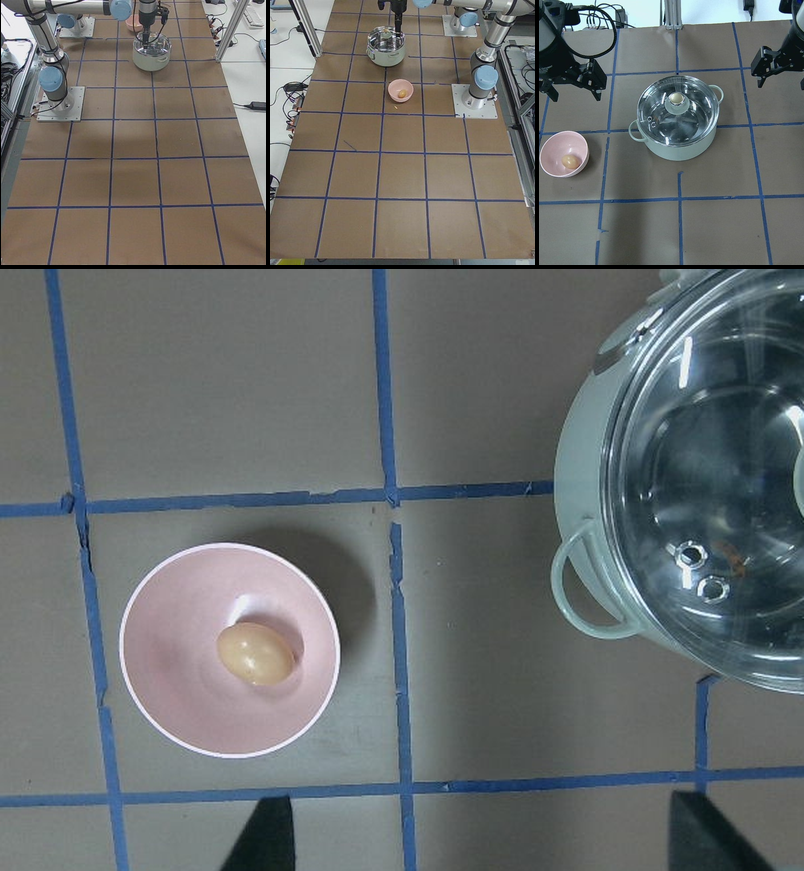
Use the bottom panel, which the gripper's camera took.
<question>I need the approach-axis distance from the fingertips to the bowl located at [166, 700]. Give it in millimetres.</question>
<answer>276 millimetres.</answer>
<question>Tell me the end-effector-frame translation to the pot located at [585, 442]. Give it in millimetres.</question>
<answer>Right 81 millimetres; up 122 millimetres; forward 232 millimetres.</answer>
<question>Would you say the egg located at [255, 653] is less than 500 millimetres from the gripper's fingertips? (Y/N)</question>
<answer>Y.</answer>
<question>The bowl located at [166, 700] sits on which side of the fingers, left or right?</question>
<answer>Left.</answer>
